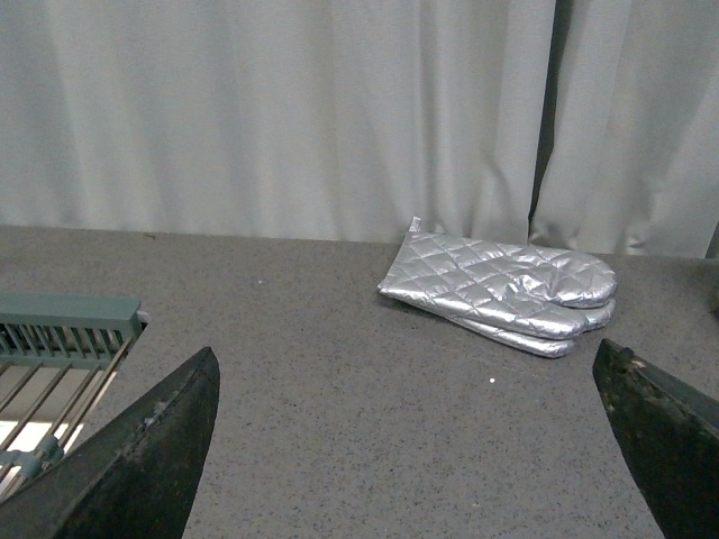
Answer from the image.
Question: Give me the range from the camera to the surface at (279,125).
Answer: 57.3 cm

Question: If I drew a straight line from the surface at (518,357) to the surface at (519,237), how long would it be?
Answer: 22.1 cm

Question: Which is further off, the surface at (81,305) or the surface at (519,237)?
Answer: the surface at (519,237)

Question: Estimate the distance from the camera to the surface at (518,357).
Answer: 47.1 cm

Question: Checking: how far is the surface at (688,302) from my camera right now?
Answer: 56.5 cm

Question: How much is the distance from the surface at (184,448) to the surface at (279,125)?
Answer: 54.5 cm

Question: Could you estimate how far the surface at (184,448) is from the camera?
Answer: 8.1 cm

